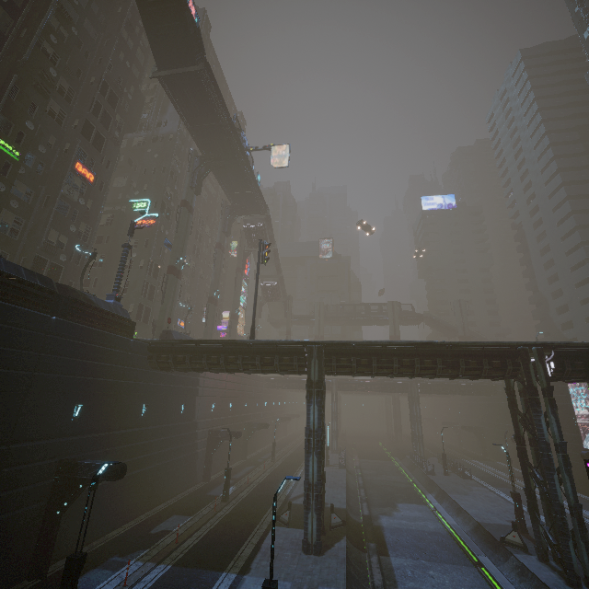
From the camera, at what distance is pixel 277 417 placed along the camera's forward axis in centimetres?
5953

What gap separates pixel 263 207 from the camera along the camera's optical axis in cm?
4962

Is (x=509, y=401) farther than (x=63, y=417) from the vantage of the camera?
Yes

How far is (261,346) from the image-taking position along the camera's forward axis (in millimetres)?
22750

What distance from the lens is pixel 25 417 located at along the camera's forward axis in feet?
45.8

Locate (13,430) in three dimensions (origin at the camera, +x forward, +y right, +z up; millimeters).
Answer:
(13484, -12873, -6215)

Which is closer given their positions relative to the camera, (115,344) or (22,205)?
(115,344)

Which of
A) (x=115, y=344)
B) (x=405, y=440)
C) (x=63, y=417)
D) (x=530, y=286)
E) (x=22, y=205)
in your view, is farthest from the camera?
(x=405, y=440)

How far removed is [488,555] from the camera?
19469 mm

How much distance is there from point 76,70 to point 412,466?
64201 millimetres

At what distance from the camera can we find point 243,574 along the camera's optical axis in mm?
14758

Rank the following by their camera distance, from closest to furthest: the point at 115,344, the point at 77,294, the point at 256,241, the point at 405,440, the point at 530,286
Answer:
the point at 77,294 → the point at 115,344 → the point at 256,241 → the point at 530,286 → the point at 405,440

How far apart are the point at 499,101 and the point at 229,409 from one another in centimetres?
9295

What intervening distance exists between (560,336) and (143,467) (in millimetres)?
67744

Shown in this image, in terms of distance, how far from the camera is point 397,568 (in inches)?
707

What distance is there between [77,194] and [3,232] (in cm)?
674

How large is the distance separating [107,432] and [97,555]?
20.4 ft

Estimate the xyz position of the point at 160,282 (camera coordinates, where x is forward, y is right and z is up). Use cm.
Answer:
(4250, -1932, 166)

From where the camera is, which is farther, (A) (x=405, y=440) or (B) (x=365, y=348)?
(A) (x=405, y=440)

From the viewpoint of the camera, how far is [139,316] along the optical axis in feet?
118

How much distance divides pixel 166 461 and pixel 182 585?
39.5ft

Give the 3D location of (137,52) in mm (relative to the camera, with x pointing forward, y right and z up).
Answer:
(38875, -20713, 31890)

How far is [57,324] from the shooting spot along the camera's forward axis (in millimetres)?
15375
